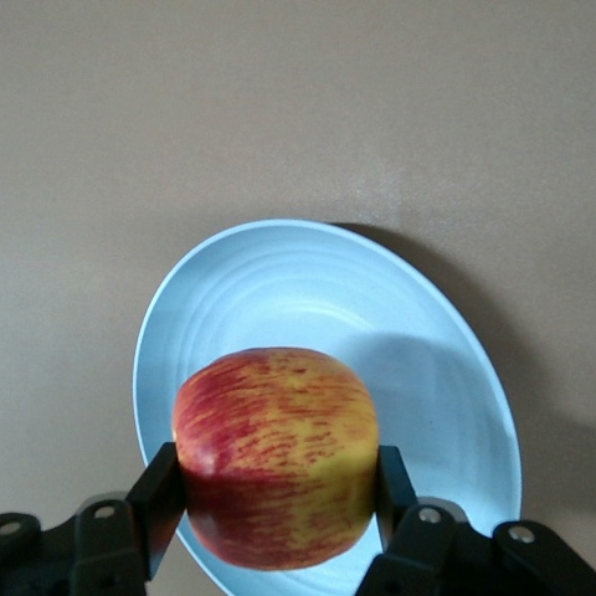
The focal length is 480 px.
- Width of the apple please.
[A] 37 mm [B] 57 mm [C] 16 mm [D] 24 mm
- [B] 57 mm
- dist the blue plate at [443, 374] to the apple at [278, 456]?
[A] 142 mm [B] 85 mm
- [B] 85 mm
- which one closer to camera, the apple or the blue plate?
[A] the blue plate [B] the apple
- [B] the apple
